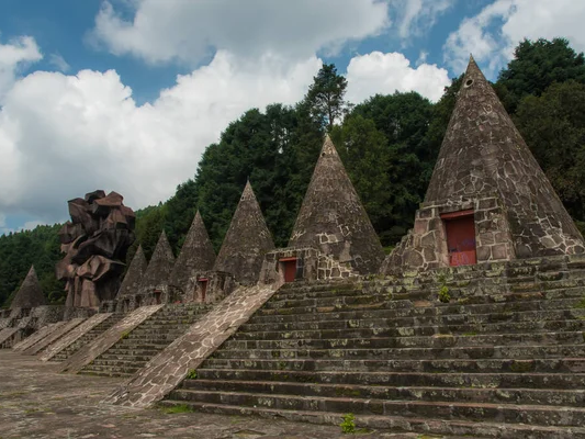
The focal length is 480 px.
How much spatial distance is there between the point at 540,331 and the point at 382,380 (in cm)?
169

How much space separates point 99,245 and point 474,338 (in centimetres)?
3022

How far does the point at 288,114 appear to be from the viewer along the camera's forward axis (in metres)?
33.9

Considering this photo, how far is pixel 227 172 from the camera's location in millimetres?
33163

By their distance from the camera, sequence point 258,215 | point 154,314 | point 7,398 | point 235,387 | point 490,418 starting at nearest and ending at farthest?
point 490,418 → point 235,387 → point 7,398 → point 154,314 → point 258,215

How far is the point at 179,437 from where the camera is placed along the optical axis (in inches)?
166

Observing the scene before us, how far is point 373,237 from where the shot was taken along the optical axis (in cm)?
1466

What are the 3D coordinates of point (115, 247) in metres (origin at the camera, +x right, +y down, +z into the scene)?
(-11.55, 1.83, 31.44)

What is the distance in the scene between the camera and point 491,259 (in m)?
8.74

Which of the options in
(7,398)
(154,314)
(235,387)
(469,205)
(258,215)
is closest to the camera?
(235,387)

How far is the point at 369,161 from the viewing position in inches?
1013

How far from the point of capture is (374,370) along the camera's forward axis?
16.9 feet

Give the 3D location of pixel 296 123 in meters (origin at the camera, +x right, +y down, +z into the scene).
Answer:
(0.32, -6.81, 33.75)

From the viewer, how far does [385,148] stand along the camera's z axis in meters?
27.4

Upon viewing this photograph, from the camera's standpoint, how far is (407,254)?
984 centimetres

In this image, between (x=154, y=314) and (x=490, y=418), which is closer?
(x=490, y=418)

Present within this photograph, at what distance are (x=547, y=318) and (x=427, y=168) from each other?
75.3ft

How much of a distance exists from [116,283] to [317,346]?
29.0 metres

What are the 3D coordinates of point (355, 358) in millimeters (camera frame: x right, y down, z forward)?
(729, 1617, 5526)

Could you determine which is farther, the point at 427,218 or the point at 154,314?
the point at 154,314

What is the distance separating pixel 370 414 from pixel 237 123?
3139cm

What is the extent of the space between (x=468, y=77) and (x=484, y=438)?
32.9ft

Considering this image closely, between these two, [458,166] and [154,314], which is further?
[154,314]
